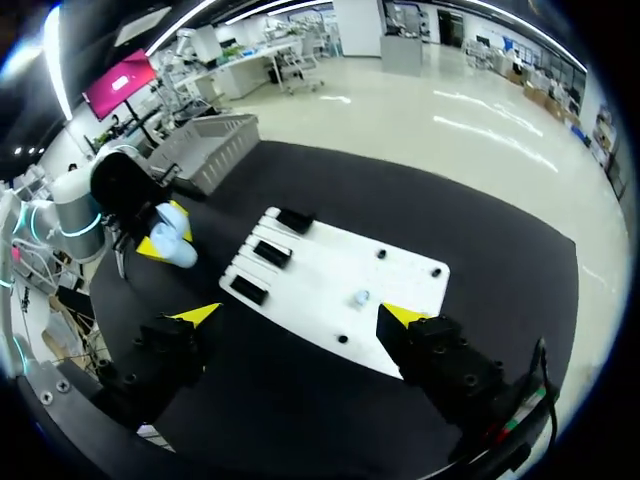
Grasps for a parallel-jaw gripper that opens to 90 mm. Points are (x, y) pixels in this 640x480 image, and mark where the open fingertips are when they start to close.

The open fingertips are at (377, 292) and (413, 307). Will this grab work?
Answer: No

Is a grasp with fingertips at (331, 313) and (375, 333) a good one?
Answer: No

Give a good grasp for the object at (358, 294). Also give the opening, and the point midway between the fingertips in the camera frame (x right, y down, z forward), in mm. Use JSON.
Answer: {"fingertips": [[348, 295], [374, 306]], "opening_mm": 34, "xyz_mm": [64, 81, 241]}

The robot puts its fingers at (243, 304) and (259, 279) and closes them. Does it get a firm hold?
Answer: Yes

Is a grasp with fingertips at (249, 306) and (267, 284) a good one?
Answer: Yes

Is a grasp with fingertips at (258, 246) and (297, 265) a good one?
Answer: Yes

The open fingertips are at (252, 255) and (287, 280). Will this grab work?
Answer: No

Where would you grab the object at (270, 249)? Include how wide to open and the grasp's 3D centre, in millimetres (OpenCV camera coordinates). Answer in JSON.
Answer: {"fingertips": [[268, 270], [281, 244]], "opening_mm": 43, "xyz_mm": [-46, 34, 295]}

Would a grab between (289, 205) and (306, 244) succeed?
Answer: Yes

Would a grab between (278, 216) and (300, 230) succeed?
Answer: No

